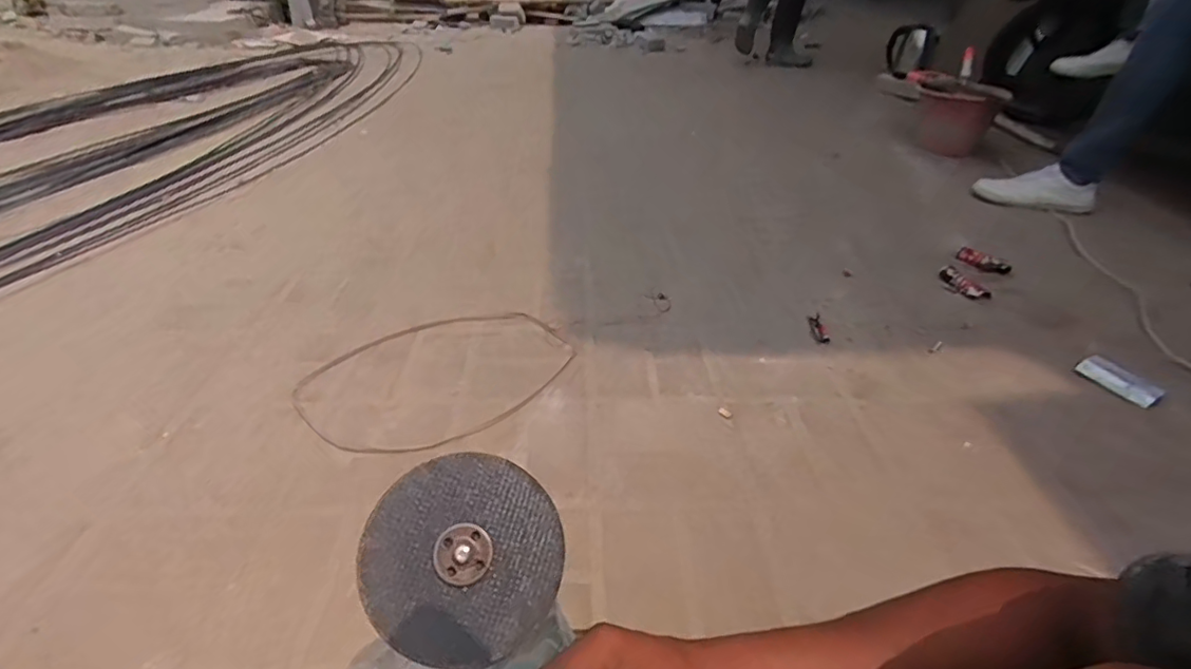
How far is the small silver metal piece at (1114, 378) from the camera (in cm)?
97.4
